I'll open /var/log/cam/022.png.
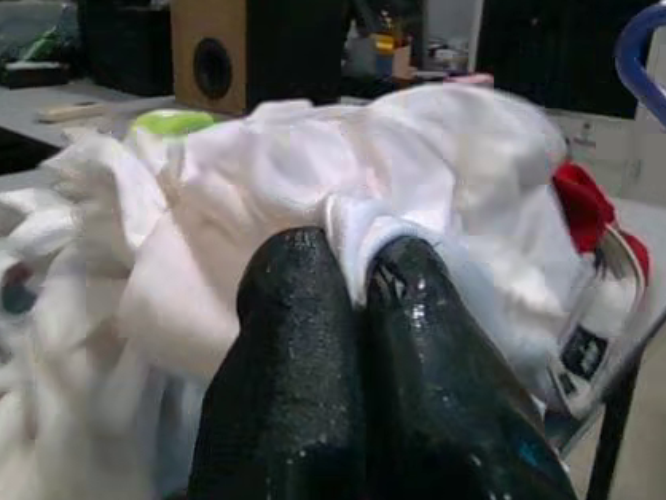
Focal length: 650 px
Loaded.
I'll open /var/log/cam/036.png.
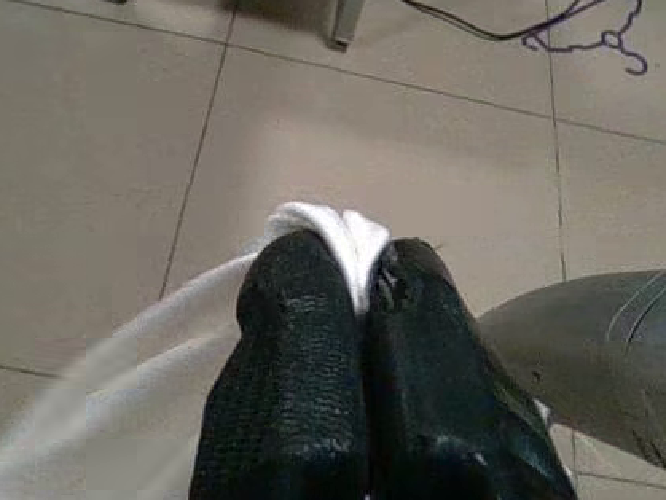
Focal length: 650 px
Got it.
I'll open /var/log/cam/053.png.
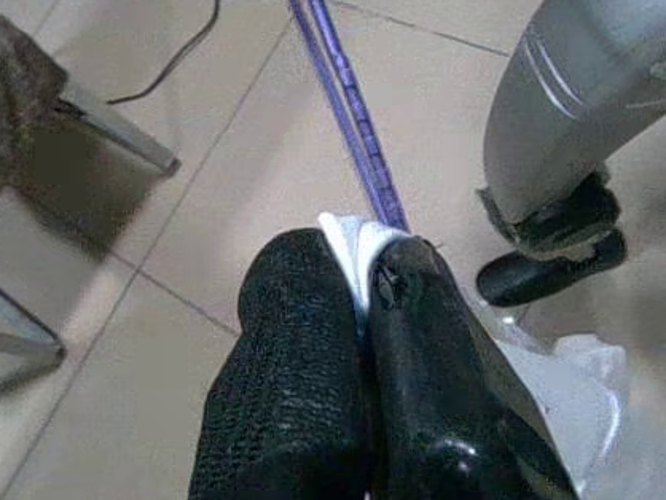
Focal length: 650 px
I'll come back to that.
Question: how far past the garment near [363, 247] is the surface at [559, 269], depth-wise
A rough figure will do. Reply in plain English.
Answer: My estimate is 70 centimeters.

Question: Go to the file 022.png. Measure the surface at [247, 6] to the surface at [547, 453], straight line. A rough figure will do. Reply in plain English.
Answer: 111 centimeters or so.

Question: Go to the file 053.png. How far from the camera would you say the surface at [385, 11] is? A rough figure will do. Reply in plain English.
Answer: Its depth is about 102 centimeters.

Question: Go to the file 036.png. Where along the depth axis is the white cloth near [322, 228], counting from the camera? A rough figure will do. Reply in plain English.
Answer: Depth: 9 centimeters.

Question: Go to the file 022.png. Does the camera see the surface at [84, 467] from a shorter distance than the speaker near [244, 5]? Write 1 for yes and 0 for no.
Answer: 1

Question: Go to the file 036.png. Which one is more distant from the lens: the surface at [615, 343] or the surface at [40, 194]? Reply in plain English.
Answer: the surface at [40, 194]

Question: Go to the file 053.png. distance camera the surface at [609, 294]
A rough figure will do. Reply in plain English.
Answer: Estimated at 81 centimeters.

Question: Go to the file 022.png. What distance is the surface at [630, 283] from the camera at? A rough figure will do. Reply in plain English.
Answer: The depth is 48 centimeters.

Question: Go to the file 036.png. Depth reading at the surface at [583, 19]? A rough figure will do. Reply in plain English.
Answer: About 119 centimeters from the camera.

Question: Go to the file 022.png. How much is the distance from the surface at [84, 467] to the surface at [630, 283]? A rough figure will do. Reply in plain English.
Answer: That's roughly 39 centimeters.

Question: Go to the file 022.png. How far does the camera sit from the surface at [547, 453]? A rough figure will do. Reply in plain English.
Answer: 6 centimeters, roughly.

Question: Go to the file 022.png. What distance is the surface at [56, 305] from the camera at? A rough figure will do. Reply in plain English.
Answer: About 28 centimeters.

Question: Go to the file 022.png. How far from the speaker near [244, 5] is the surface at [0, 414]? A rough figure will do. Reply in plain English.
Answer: Around 94 centimeters.

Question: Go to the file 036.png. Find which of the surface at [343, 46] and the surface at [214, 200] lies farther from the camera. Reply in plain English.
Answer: I'd go with the surface at [343, 46].

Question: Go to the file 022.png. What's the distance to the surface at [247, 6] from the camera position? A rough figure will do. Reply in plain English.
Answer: The camera is 107 centimeters from the surface at [247, 6].

